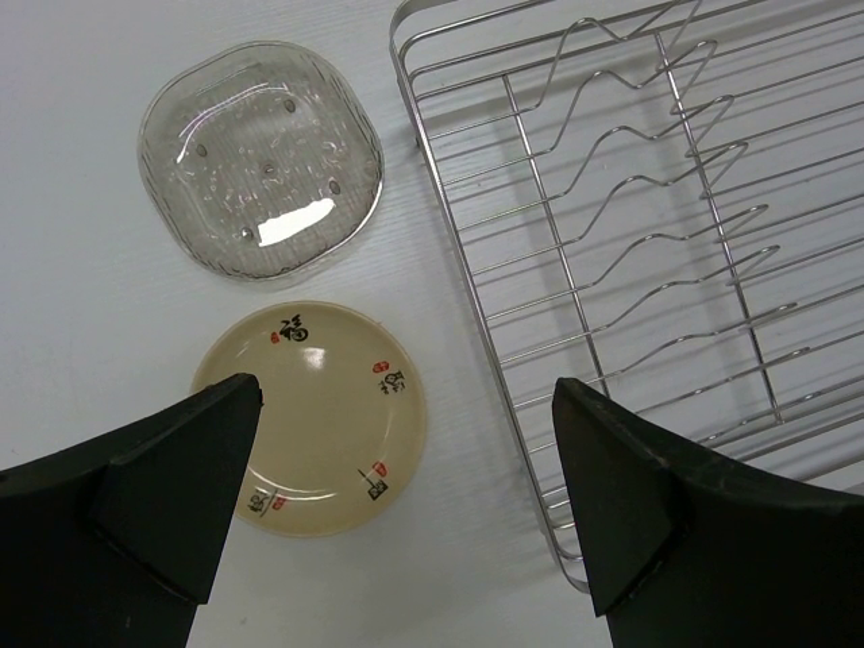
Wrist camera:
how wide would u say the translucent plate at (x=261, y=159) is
about 0.148 meters

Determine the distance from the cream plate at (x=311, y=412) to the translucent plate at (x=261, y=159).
about 0.170 meters

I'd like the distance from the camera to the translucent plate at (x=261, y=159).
about 0.349 meters

